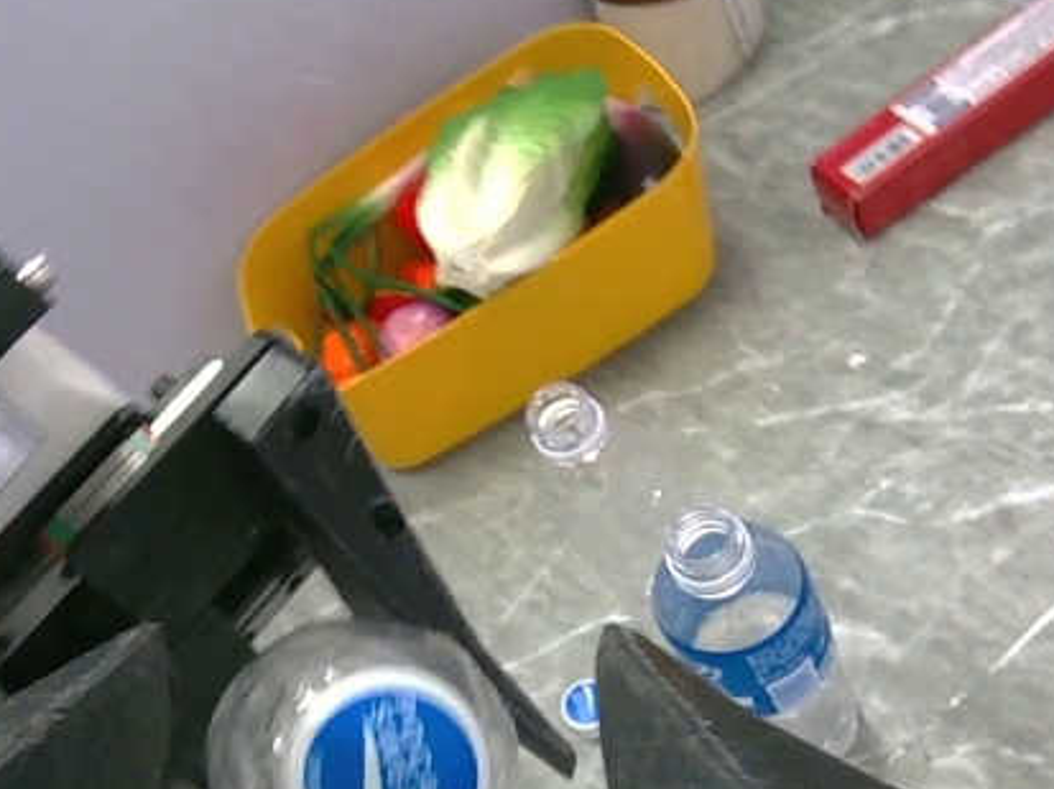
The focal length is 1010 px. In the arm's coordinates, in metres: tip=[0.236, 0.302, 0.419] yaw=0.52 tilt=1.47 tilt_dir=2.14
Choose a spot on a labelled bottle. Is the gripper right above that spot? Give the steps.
Labelled bottle: pixel (741, 637)
Going straight down, the gripper lands at: (378, 652)
Error right in the image ≈ 0.017 m
Error up in the image ≈ 0.109 m
Image right, in the arm's axes = (cos(yaw), sin(yaw)) = (cos(0.52), sin(0.52)) = (0.868, 0.497)
Image up, in the arm's axes = (-sin(yaw), cos(yaw)) = (-0.497, 0.868)
Move = error right · image right + error up · image up = 0.017 · (0.868, 0.497) + 0.109 · (-0.497, 0.868) = (-0.039, 0.103) m
Goal = tip + move = (0.236, 0.302) + (-0.039, 0.103) = (0.197, 0.405) m
Distance to move = √((-0.039)² + 0.103²) = 0.110 m
Lined up (within 0.02 m)? 0.110 ≥ 0.02, so no
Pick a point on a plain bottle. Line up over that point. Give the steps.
Plain bottle: pixel (562, 425)
Going straight down, the gripper lands at: (378, 652)
Error right in the image ≈ -0.031 m, ignoring height (the point only appears right of the landing spot because of the viewpoint)
Error up in the image ≈ 0.200 m
Image right, in the arm's axes = (cos(yaw), sin(yaw)) = (cos(0.52), sin(0.52)) = (0.868, 0.497)
Image up, in the arm's axes = (-sin(yaw), cos(yaw)) = (-0.497, 0.868)
Move = error right · image right + error up · image up = -0.031 · (0.868, 0.497) + 0.200 · (-0.497, 0.868) = (-0.126, 0.158) m
Goal = tip + move = (0.236, 0.302) + (-0.126, 0.158) = (0.110, 0.460) m
Distance to move = √((-0.126)² + 0.158²) = 0.202 m
Lined up before the move (within 0.02 m)? 0.202 ≥ 0.02, so no
